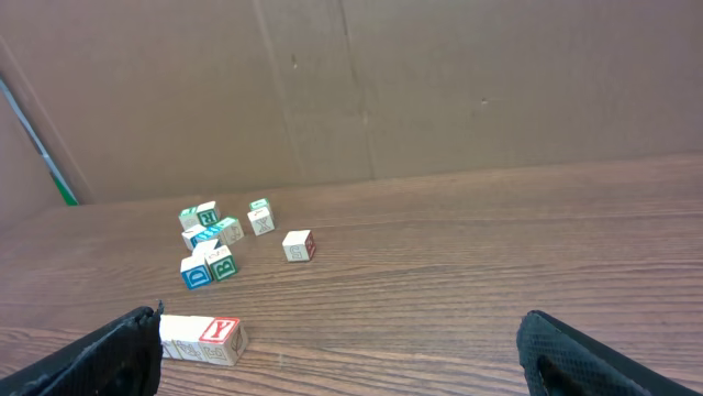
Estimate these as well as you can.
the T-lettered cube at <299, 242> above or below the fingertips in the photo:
Above.
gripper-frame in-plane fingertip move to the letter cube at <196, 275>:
8 inches left, then 8 inches down.
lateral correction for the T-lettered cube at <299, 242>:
Left.
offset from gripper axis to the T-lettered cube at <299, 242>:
3 inches left, then 7 inches down.
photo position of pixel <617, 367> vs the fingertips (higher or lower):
Lower.
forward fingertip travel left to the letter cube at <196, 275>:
12 inches.
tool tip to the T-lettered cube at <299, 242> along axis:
12 inches.
